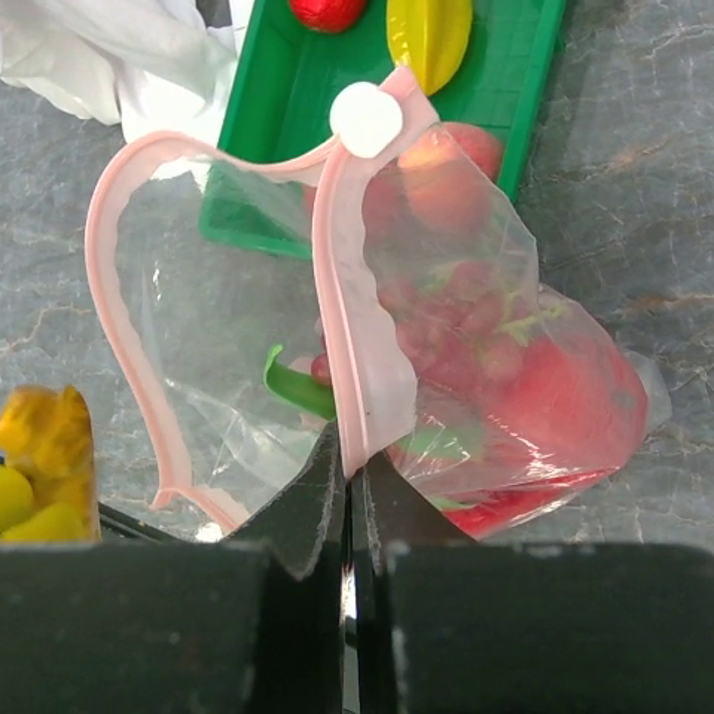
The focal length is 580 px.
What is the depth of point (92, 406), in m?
0.590
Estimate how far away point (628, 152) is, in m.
0.392
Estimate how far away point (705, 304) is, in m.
0.364
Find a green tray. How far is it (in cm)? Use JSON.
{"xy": [293, 70], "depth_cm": 50.7}
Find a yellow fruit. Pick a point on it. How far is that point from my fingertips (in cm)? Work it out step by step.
Where the fingertips would meet: pixel (351, 439), depth ≈ 14.9 cm
Yellow fruit: pixel (429, 30), depth ≈ 40.7 cm
Forward = object depth − fingertip depth = 40.7 − 14.9 = 25.8 cm
Right of the fingertips ≈ 5.1 cm
Down from the fingertips ≈ -25.2 cm
Total distance = √(forward² + right² + down²) = √(25.8² + 5.1² + (-25.2)²) = 36.4 cm
